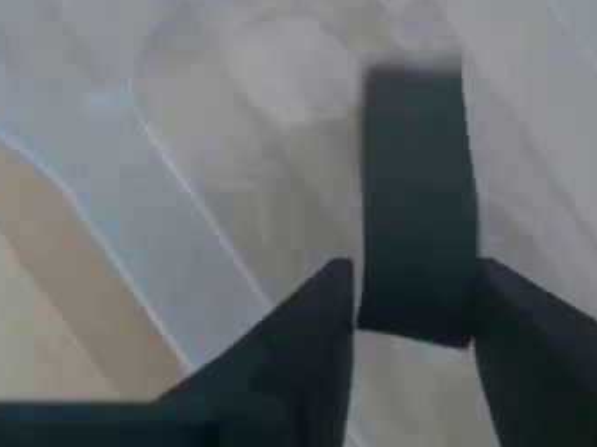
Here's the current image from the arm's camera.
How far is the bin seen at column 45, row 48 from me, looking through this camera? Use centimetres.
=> Around 16.9 cm.
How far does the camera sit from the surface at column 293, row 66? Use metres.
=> Around 0.165 m.
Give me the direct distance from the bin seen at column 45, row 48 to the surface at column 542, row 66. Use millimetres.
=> Around 143 mm.
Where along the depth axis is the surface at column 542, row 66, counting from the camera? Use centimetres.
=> Around 16.2 cm.
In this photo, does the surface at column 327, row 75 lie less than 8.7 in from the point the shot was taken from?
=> Yes.
